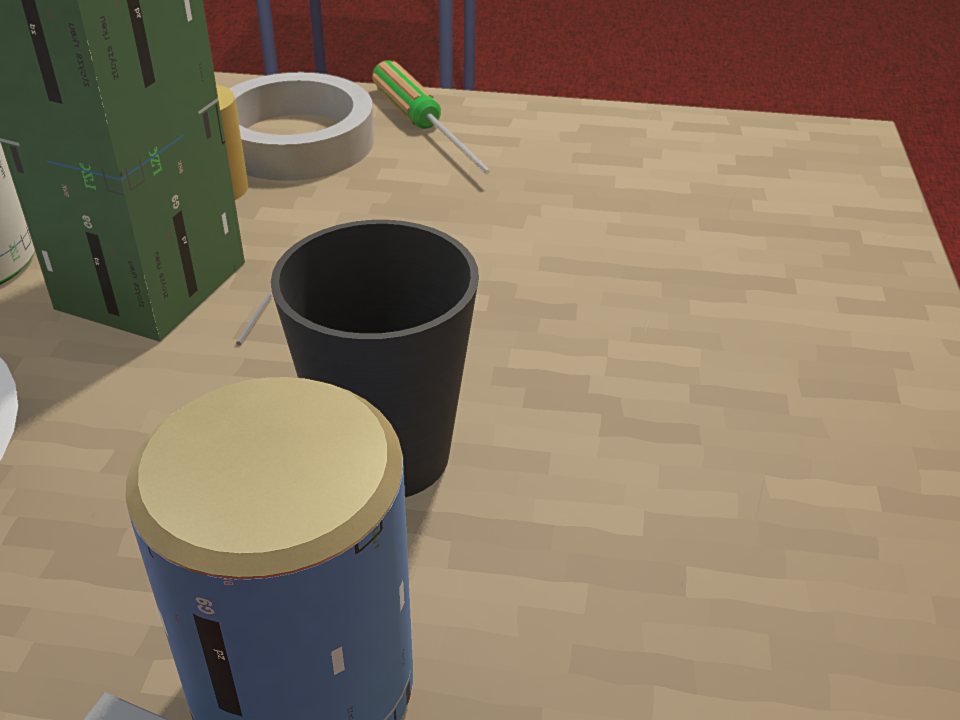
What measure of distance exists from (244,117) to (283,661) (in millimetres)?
456

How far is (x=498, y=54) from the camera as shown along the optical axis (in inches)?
110.92

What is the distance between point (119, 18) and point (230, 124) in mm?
159

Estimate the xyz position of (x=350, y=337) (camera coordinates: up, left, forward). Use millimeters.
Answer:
(8, 44, 340)

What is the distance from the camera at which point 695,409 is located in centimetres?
45.2

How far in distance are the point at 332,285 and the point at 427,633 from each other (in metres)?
0.140

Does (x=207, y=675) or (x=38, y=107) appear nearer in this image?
(x=207, y=675)

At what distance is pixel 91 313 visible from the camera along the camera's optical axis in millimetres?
490

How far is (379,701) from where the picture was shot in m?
0.305

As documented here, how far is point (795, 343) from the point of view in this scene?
0.489 meters

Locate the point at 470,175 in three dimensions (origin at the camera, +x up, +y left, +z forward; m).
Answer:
(0.112, 0.006, 0.610)

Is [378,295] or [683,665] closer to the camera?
[683,665]

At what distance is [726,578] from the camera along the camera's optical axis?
1.245 feet

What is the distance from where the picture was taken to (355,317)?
41.4cm

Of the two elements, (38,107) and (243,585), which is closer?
(243,585)

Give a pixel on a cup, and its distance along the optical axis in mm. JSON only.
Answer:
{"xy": [384, 298], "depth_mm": 413}

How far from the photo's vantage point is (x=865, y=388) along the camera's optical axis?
46.4cm

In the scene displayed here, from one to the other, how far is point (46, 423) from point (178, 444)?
0.642 feet
